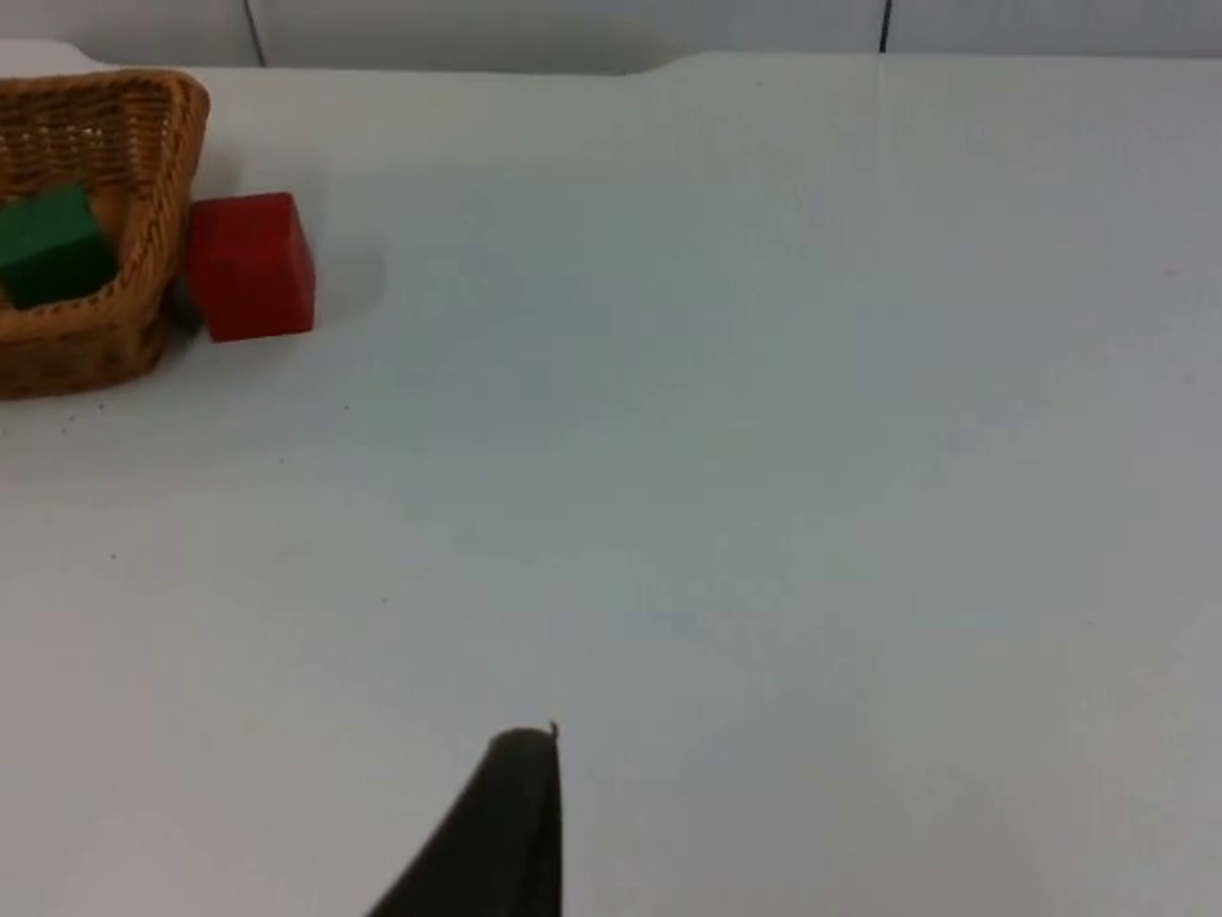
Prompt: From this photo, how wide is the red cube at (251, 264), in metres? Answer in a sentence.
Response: To grasp the red cube at (251, 264), the gripper must open about 0.063 metres.

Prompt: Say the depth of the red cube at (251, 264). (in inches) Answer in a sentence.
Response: The camera is separated from the red cube at (251, 264) by 21.3 inches.

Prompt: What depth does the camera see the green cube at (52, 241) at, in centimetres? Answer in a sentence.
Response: The green cube at (52, 241) appears at a camera distance of 52.5 centimetres.

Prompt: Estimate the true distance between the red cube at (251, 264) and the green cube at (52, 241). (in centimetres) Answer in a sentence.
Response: The straight-line distance between the red cube at (251, 264) and the green cube at (52, 241) is 8.5 centimetres.

